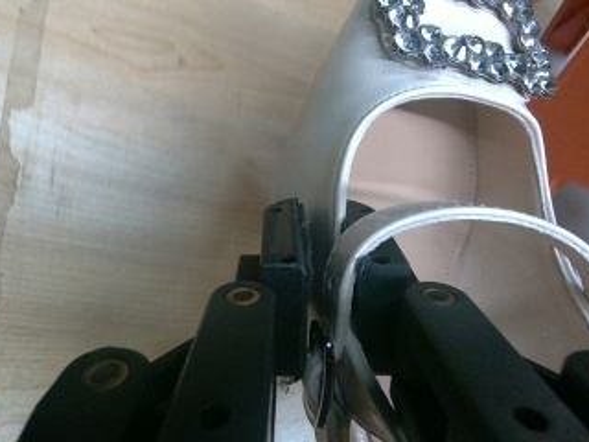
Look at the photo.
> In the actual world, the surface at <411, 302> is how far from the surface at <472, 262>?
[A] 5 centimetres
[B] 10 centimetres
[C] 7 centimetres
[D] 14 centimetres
[B] 10 centimetres
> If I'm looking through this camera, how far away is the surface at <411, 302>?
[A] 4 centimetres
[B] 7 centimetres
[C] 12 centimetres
[B] 7 centimetres
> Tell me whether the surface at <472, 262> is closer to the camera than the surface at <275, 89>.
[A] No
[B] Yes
[B] Yes
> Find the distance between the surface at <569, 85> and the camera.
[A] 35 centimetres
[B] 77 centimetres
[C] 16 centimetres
[C] 16 centimetres
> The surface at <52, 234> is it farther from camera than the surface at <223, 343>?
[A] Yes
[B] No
[A] Yes
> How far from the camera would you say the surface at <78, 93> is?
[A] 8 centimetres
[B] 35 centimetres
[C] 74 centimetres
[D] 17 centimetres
[D] 17 centimetres
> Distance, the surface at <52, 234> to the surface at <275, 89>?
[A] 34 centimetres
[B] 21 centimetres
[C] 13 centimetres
[C] 13 centimetres
